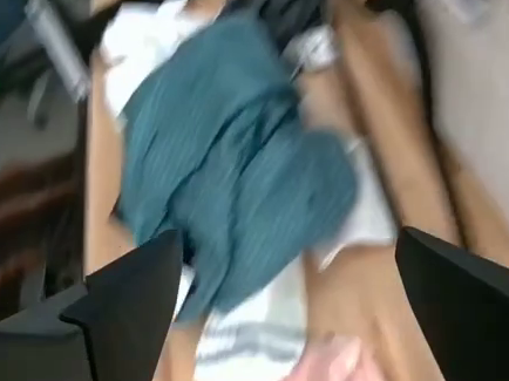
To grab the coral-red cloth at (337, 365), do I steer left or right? Right
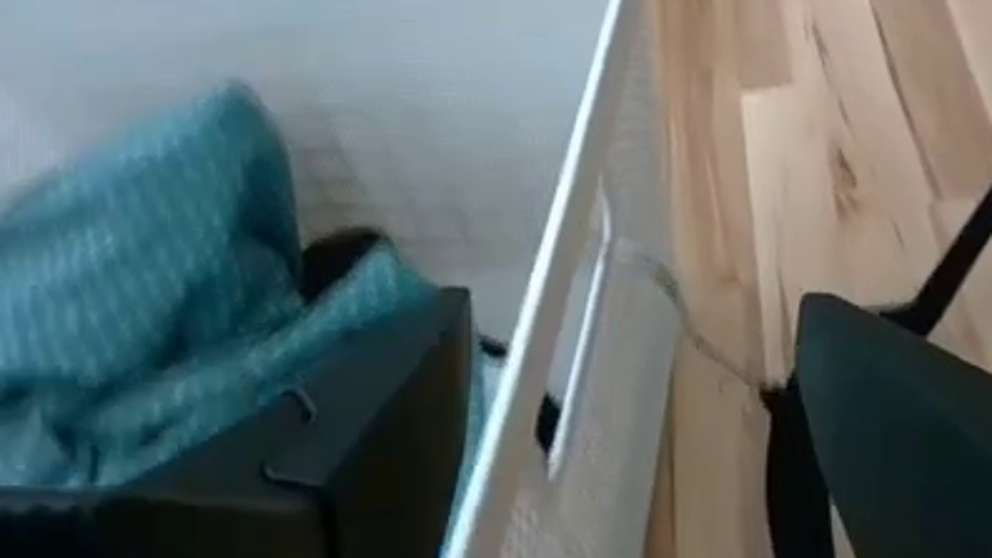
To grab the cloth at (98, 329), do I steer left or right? Left
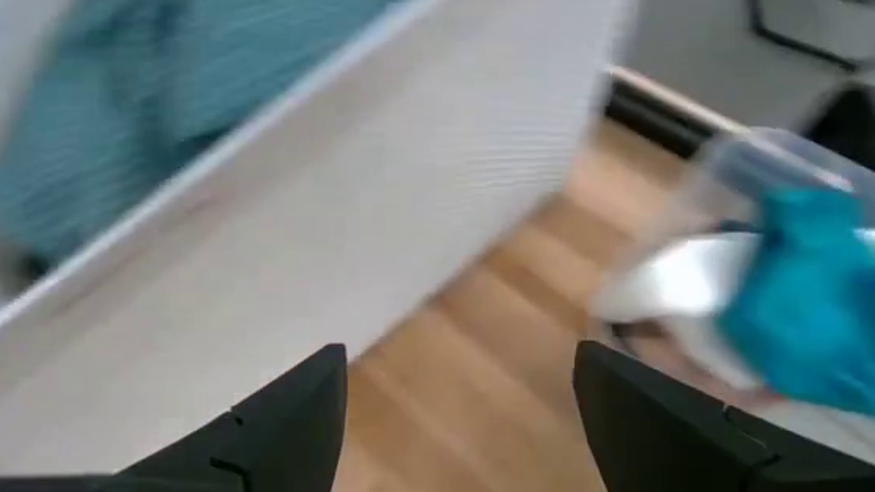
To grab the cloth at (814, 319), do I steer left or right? Right
